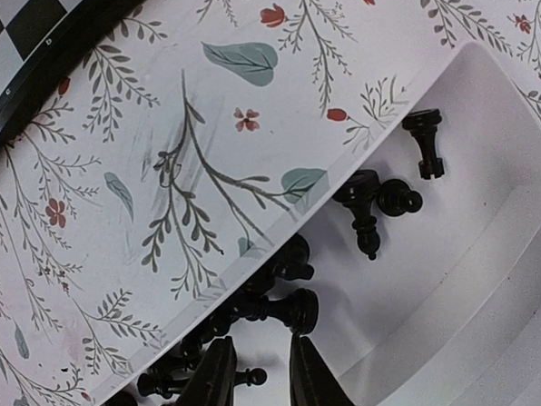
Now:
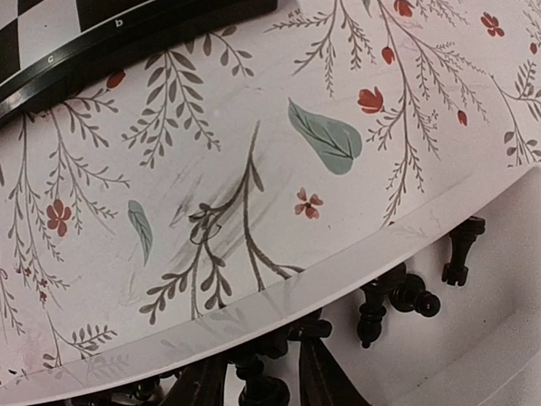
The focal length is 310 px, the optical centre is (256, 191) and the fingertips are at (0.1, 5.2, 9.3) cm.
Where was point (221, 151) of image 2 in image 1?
[161, 104]
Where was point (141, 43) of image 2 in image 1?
[71, 49]
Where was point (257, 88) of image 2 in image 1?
[173, 45]
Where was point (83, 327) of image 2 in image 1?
[104, 298]
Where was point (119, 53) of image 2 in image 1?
[56, 64]
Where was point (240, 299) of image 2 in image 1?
[219, 222]
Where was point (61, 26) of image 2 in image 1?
[7, 64]
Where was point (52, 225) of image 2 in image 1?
[53, 222]
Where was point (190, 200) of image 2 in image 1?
[149, 153]
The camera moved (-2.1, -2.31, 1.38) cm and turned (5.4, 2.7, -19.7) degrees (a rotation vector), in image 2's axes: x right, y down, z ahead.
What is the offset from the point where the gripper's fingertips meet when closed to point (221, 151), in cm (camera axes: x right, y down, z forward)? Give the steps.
Same point in image 1: (161, 104)
Lens distortion: too large to triangulate
Estimated depth ≈ 11.3 cm
Right of the camera = (x − centre x) × depth / focal length = (221 − 256) × 11.3 / 310 = -1.3 cm
Down from the camera = (y − centre y) × depth / focal length = (151 − 191) × 11.3 / 310 = -1.5 cm
Offset = (right, down, depth) − fingertips = (-1.3, -1.5, 11.3) − (0.1, 5.2, 9.3) = (-1.4, -6.7, 2.0) cm
Between the fingers? no
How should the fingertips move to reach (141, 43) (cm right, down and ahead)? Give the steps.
Same point in image 1: (71, 49)
Lens distortion: too large to triangulate
Estimated depth ≈ 10.1 cm
Right of the camera ≈ -4.3 cm
Down from the camera ≈ -5.5 cm
Offset = (right, down, depth) − fingertips = (-4.3, -5.5, 10.1) − (0.1, 5.2, 9.3) = (-4.4, -10.7, 0.8) cm
Between the fingers? no
